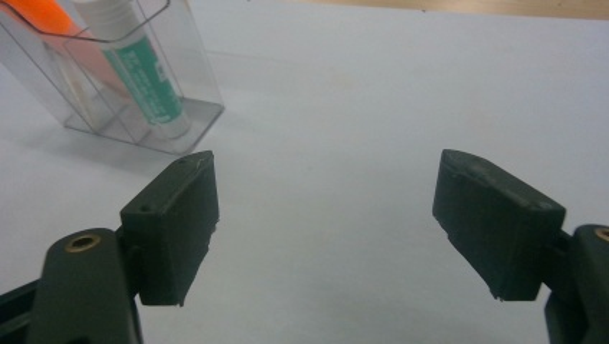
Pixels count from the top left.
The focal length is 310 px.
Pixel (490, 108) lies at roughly 223 mm from the camera.
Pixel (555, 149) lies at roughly 194 mm from the camera.
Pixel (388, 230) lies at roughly 170 mm from the camera.
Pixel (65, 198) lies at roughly 204 mm from the camera.
